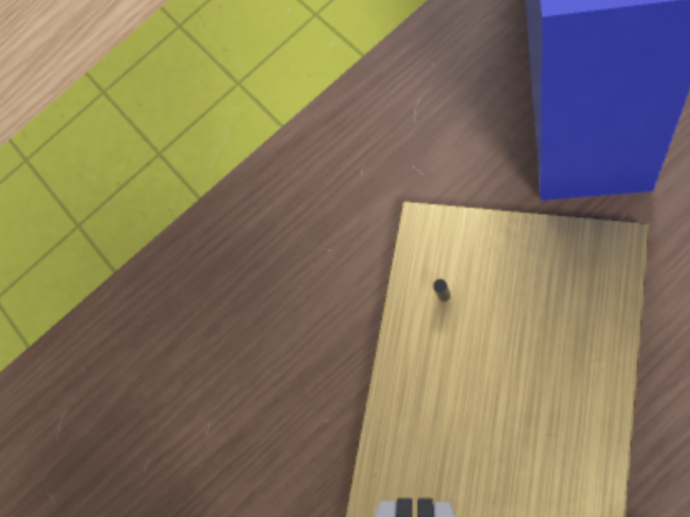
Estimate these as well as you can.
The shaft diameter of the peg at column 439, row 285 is 0.2 inches.
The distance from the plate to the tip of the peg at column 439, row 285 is 0.5 inches.
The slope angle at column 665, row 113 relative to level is 90 degrees.
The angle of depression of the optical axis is 66 degrees.
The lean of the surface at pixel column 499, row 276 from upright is 90 degrees.
